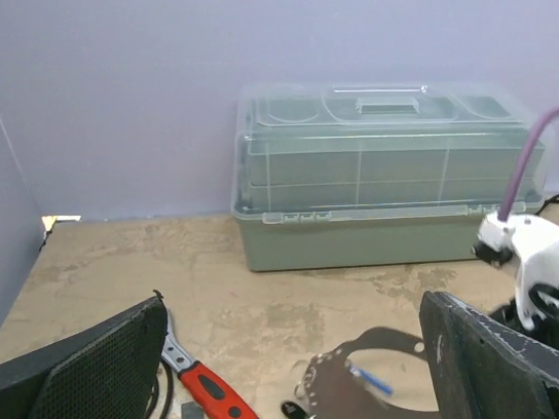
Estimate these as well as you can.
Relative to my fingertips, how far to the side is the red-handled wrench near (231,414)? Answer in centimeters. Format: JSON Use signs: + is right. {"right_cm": -8.6}
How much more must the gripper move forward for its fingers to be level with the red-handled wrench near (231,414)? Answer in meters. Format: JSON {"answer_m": 0.074}
